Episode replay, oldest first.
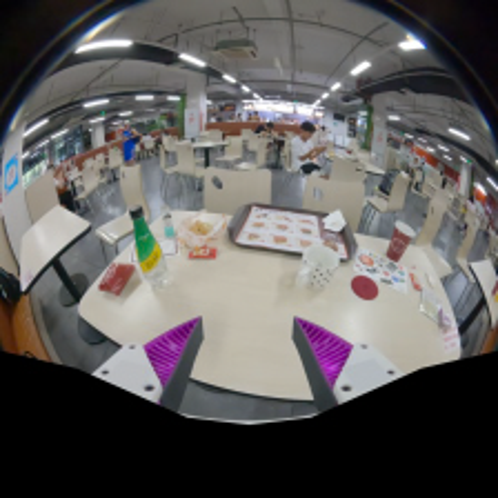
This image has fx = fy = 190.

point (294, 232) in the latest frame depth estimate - 65.9 centimetres
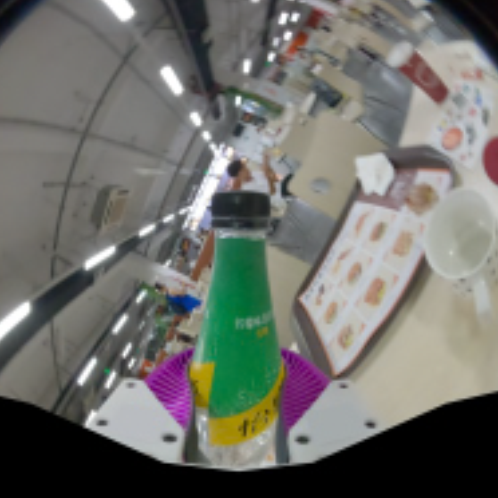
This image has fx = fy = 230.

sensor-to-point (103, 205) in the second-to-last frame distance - 274.1 centimetres
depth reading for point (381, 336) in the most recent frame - 27.2 centimetres
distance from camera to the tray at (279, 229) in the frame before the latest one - 66.7 centimetres
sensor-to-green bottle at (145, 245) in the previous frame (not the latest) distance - 36.9 centimetres
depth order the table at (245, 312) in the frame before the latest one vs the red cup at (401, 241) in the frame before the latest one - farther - The red cup
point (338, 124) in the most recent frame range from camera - 65.6 centimetres
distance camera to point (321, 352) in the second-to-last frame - 9.4 centimetres
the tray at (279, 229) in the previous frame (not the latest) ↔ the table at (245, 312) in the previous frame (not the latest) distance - 34.5 centimetres
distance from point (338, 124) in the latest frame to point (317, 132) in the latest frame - 8.9 centimetres
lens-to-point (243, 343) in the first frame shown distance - 34.8 centimetres
